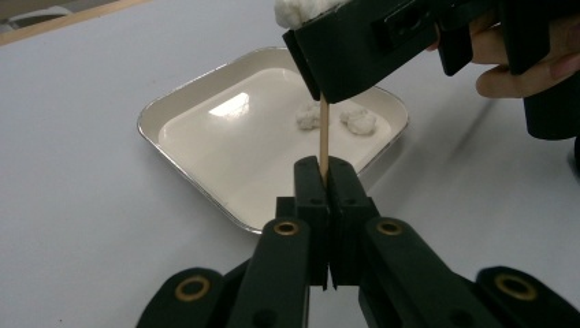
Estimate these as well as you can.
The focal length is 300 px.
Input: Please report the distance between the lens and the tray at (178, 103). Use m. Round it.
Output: 0.23 metres
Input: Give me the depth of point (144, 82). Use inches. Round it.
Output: 10 inches
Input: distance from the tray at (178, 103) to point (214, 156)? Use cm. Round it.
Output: 6 centimetres
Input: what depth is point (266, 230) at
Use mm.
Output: 70 millimetres
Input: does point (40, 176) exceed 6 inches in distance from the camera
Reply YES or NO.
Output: YES
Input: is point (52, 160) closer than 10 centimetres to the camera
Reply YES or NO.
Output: NO
